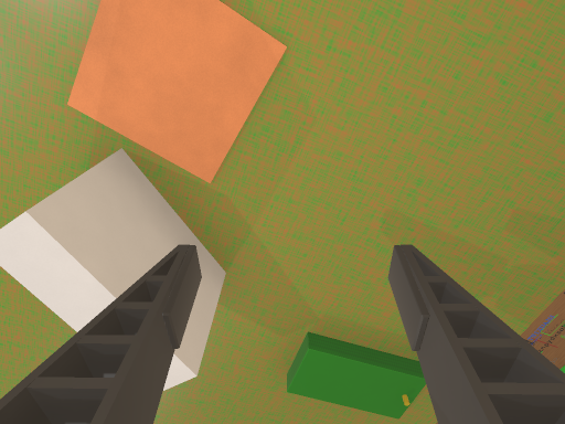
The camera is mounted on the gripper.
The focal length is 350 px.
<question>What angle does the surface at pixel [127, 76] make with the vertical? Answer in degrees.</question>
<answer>90°.</answer>
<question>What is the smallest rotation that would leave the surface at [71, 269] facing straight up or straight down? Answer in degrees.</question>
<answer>0°.</answer>
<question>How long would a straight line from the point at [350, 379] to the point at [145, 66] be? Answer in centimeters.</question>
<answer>28.7 centimeters.</answer>
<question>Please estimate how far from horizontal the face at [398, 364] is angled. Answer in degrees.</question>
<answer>90°.</answer>
